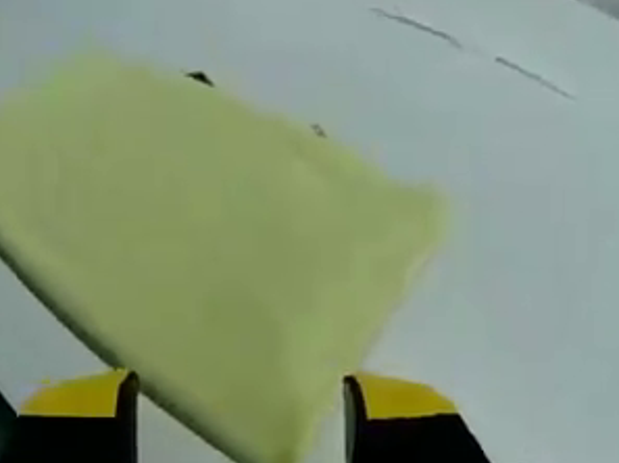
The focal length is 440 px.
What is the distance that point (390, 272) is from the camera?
0.855 ft

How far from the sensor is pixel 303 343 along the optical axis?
227 mm

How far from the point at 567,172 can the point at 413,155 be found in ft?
0.52

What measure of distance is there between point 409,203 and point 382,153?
5.8 centimetres

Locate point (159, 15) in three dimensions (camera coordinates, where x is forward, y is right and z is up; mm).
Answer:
(466, -176, 260)

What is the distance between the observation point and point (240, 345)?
0.22m

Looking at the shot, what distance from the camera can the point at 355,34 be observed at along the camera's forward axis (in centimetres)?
47.5

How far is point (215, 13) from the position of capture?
1.567ft

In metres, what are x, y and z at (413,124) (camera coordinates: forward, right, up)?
(0.370, 0.092, 0.091)

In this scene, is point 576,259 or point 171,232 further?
point 576,259

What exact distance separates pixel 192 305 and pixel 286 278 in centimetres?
5.5

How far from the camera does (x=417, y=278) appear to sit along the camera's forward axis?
265 mm

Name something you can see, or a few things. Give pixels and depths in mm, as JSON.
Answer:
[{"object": "garment", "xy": [188, 236], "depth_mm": 263}, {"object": "counter", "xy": [584, 226], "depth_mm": 312}]

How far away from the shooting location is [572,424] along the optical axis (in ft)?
0.68

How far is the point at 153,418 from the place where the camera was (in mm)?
192

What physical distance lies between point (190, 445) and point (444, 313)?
15.7 centimetres

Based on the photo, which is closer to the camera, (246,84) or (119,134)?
(119,134)

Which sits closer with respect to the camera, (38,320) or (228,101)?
(38,320)
